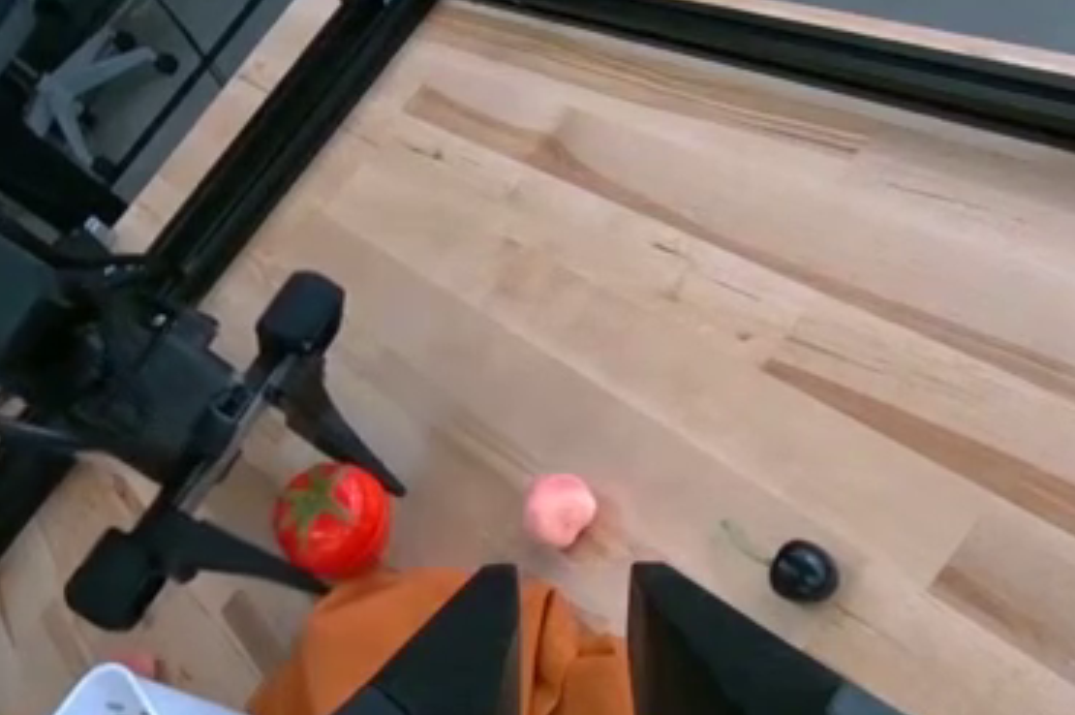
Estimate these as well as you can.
Q1. Which side of the pink ball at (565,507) needs a block so the tomato at (332,501) can't slide sideways into it, left or right, from the camera's view?
(A) right
(B) left
A1. (B)

Q2. Does nudging the pink ball on its left side, as the camera sees it, move it closer or farther, relative to the tomato at (332,501)?
(A) closer
(B) farther
A2. (B)

